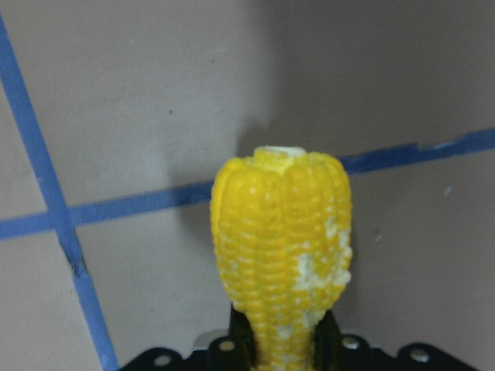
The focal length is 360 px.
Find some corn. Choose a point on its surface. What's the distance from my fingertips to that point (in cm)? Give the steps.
Where the fingertips would meet: at (277, 315), depth ≈ 16.0 cm
Corn: at (281, 204), depth ≈ 11.7 cm
Forward = object depth - fingertip depth = 11.7 - 16.0 = -4.3 cm
Right of the fingertips ≈ -0.2 cm
Down from the fingertips ≈ -5.2 cm
Total distance = √(forward² + right² + down²) = √((-4.3)² + (-0.2)² + (-5.2)²) = 6.8 cm
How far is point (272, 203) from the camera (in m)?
0.117
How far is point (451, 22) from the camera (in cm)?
15.5
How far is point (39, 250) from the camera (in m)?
0.180
